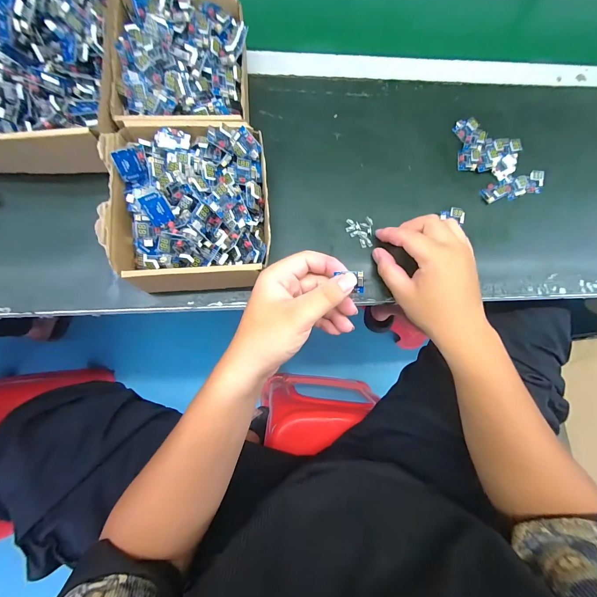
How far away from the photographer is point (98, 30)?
328mm

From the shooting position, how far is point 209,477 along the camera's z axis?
1.017ft

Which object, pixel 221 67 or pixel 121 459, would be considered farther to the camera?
pixel 121 459

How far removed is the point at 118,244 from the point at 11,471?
315 millimetres

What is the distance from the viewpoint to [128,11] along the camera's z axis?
35.1 cm

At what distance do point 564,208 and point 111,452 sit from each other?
0.688 m

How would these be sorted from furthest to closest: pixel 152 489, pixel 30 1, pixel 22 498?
pixel 22 498 → pixel 30 1 → pixel 152 489

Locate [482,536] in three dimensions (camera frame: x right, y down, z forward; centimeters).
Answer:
(15.8, 20.5, 24.0)

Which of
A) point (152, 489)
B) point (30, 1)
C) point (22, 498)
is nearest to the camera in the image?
point (152, 489)

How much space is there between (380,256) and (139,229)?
24.9 cm

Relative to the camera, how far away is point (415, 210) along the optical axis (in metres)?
0.372

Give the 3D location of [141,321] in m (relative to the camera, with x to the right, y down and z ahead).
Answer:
(-0.694, 0.106, 1.344)

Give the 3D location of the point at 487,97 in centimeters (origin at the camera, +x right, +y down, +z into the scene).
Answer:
(26.5, -28.0, 42.3)

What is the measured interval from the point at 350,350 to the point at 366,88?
2.575ft

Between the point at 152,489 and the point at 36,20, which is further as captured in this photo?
the point at 36,20

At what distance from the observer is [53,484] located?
1.157 feet

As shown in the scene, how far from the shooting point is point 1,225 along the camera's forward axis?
0.350m

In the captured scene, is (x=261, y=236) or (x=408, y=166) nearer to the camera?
(x=261, y=236)

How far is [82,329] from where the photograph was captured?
1.177m

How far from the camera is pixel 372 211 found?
14.53 inches

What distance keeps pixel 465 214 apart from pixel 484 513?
1.254ft

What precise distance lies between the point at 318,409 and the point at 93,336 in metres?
1.055

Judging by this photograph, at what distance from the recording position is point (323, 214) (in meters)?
0.370
